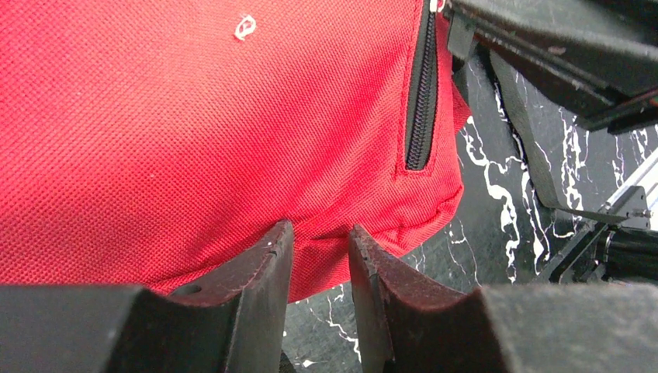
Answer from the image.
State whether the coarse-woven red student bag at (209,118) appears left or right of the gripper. Left for the coarse-woven red student bag at (209,118).
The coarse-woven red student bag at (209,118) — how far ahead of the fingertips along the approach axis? Approx. 12 millimeters.
